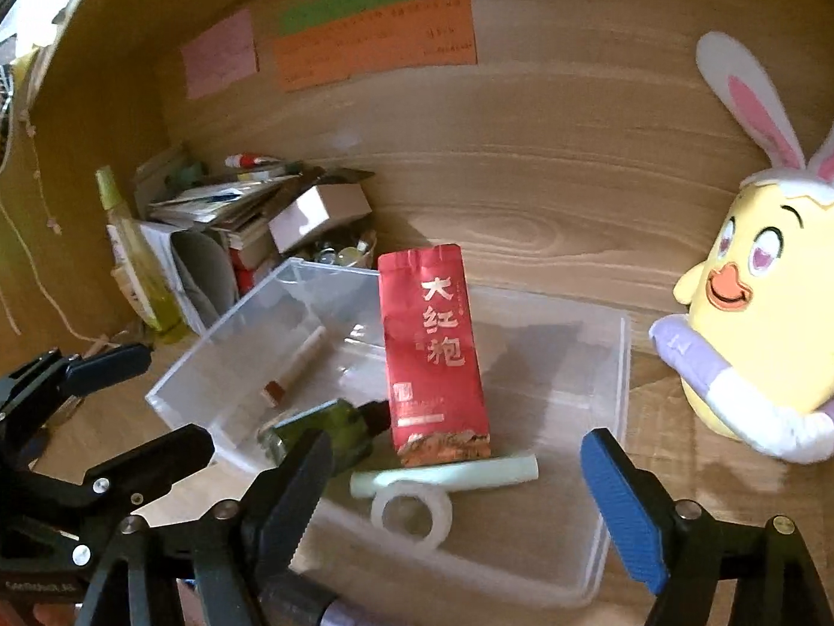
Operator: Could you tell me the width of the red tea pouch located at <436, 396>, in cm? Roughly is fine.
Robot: Roughly 5 centimeters.
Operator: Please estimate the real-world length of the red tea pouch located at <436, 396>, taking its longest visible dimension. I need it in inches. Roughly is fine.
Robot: Around 5 inches, longest side.
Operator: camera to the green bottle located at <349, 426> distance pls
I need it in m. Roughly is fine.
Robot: I'd say 0.20 meters.
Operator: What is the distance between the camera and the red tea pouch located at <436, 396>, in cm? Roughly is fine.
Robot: Around 21 centimeters.
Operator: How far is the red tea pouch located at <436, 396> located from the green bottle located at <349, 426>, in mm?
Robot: Somewhere around 54 millimeters.
